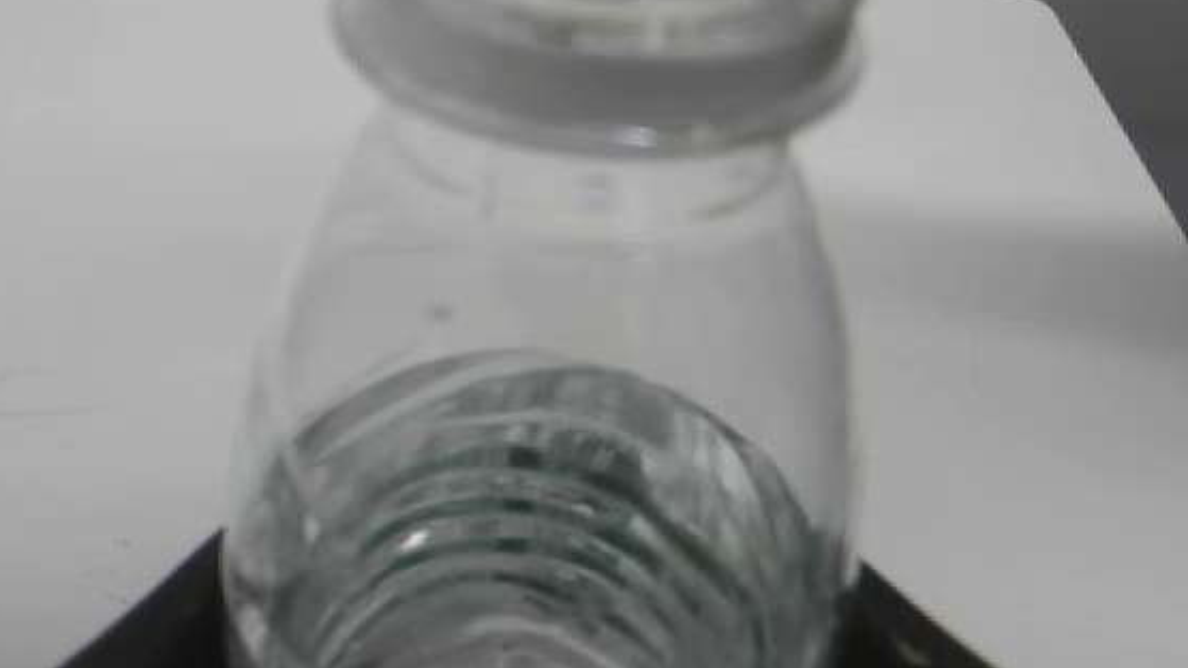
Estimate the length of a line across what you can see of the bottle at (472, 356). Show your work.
Real span ≈ 14.6 cm
Edge pixels: (263, 344), (846, 379)
Span in the image = √((846 − 263)² + (379 − 344)²) = 584 px
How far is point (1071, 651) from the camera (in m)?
0.195
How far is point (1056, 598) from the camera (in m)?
0.204
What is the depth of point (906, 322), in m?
0.276
